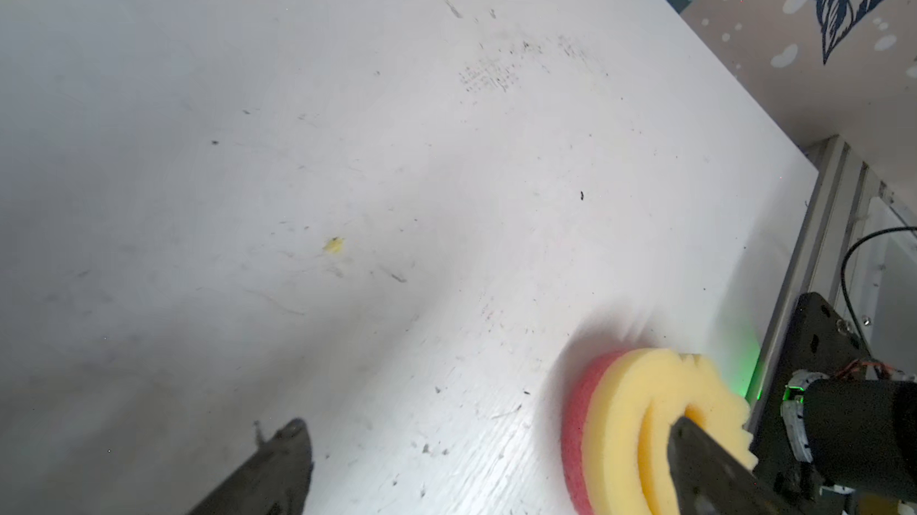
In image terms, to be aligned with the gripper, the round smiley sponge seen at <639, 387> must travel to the left.
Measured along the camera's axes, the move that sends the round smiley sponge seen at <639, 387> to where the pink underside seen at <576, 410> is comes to 0.030 meters to the left, 0.017 meters down and 0.011 meters forward.
